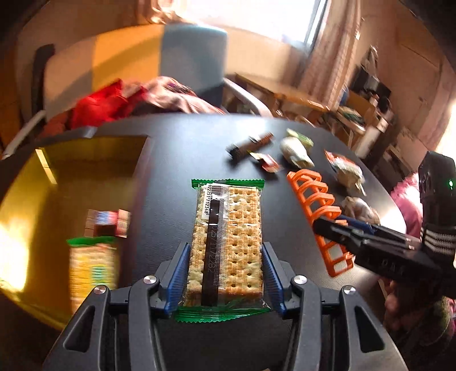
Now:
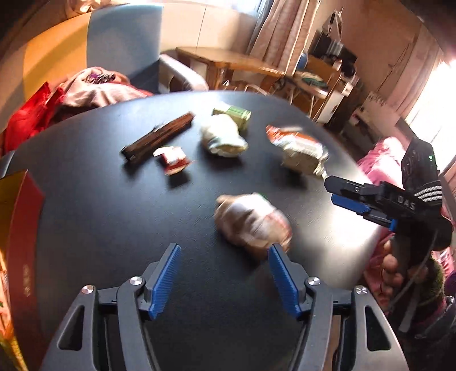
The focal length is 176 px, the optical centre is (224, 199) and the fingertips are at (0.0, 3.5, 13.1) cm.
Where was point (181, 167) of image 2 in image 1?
[276, 169]
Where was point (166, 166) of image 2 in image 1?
[264, 166]
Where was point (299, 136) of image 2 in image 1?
[347, 160]
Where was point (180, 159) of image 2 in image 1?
[274, 163]
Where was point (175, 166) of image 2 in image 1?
[271, 167]
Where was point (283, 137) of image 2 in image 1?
[335, 159]
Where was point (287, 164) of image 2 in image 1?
[340, 179]
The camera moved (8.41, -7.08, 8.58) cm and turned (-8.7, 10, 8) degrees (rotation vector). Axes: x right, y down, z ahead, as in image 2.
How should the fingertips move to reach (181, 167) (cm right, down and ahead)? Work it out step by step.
Same point in image 1: (276, 169)
Lens distortion: small
Corrected for the turn = (276, 169) rotated by (8.7, -10, -8) degrees = (239, 137)
Parallax in x = 239 − 181 = 58 px
Pixels from centre = 239 − 224 = 15 px
Depth = (focal length × move right − pixels from centre × move ahead) / parallax = (176 × 8.41 − 15 × 8.58) / 58 = (1480.16 − 128.7) / 58 = 1351.46 / 58 = 23.3 cm
Right of the camera ≈ -5.8 cm
Down from the camera ≈ -4.4 cm
From the fingertips = (right, down, depth) − fingertips = (-5.8, -4.4, 23.3) − (0.0, 3.5, 13.1) = (-5.8, -7.9, 10.2) cm
Is that point where the fingertips would close? no
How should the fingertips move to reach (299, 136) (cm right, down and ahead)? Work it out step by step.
Same point in image 1: (347, 160)
Lens distortion: too large to triangulate
Depth by eye ≈ 27.5 cm
Right of the camera ≈ 13.1 cm
Down from the camera ≈ -10.9 cm
From the fingertips = (right, down, depth) − fingertips = (13.1, -10.9, 27.5) − (0.0, 3.5, 13.1) = (13.1, -14.4, 14.4) cm
Is that point where the fingertips would close? no
